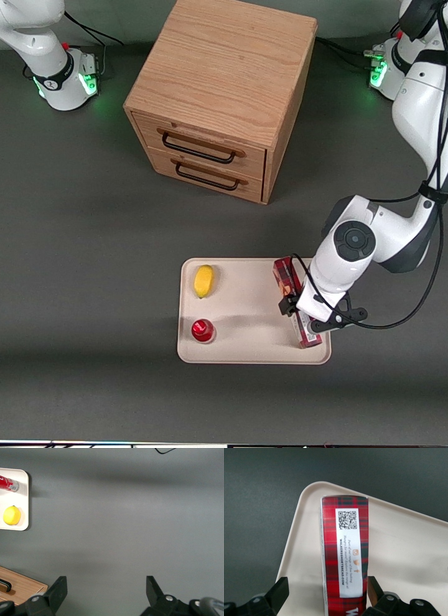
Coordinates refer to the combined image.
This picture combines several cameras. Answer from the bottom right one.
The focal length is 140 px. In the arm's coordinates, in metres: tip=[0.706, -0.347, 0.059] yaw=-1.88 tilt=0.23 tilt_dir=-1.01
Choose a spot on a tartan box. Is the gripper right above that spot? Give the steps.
Tartan box: pixel (344, 549)
Spot straight below the gripper: (326, 577)
Gap right in the picture ≈ 0.011 m
Gap up in the picture ≈ 0.038 m
Picture right, in the arm's axes = (cos(yaw), sin(yaw)) = (cos(-1.88), sin(-1.88)) = (-0.304, -0.953)
Picture up, in the arm's axes = (-sin(yaw), cos(yaw)) = (0.953, -0.304)
Move = gap right × picture right + gap up × picture up = 0.011 × (-0.304, -0.953) + 0.038 × (0.953, -0.304) = (0.033, -0.022) m
Target = tip + move = (0.706, -0.347) + (0.033, -0.022) = (0.739, -0.369) m
Length of the move = √(0.033² + (-0.022)²) = 0.040 m
Lined up (within 0.02 m)? 0.040 ≥ 0.02, so no
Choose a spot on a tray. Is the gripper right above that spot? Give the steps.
Tray: pixel (399, 552)
Spot straight below the gripper: (326, 577)
Gap right in the picture ≈ 0.126 m
Gap up in the picture ≈ 0.019 m
Picture right, in the arm's axes = (cos(yaw), sin(yaw)) = (cos(-1.88), sin(-1.88)) = (-0.304, -0.953)
Picture up, in the arm's axes = (-sin(yaw), cos(yaw)) = (0.953, -0.304)
Move = gap right × picture right + gap up × picture up = 0.126 × (-0.304, -0.953) + 0.019 × (0.953, -0.304) = (-0.020, -0.126) m
Target = tip + move = (0.706, -0.347) + (-0.020, -0.126) = (0.686, -0.473) m
Length of the move = √((-0.020)² + (-0.126)²) = 0.128 m
Lined up (within 0.02 m)? 0.128 ≥ 0.02, so no
